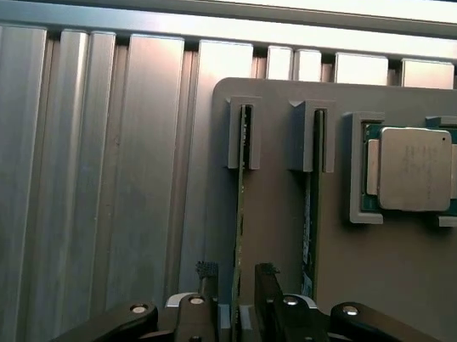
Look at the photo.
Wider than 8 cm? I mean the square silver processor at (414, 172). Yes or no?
No.
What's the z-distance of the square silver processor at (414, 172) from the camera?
About 0.171 m.
